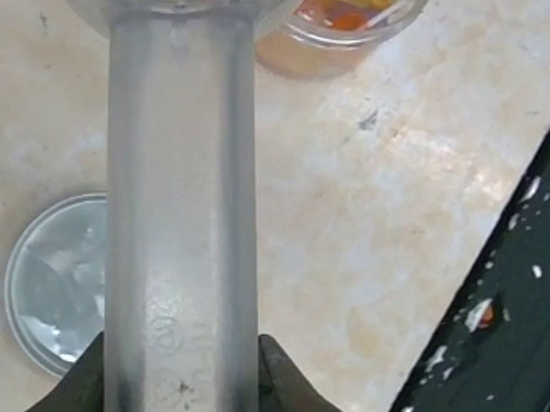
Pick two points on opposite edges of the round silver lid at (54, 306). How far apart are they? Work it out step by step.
True span ≈ 7.5 cm
Edge pixels: (51, 372), (59, 203)
Span in the image = √((59 − 51)² + (372 − 203)²) = 169 px
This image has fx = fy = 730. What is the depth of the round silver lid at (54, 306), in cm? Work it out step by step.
Distance from the camera = focal length × true span / span in the image = 730 × 7.5 / 169 = 32.4 cm
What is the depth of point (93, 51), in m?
0.33
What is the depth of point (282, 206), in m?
0.34
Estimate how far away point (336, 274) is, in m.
0.34
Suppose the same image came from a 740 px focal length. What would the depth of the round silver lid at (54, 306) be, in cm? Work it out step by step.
Distance from the camera = focal length × true span / span in the image = 740 × 7.5 / 169 = 32.8 cm
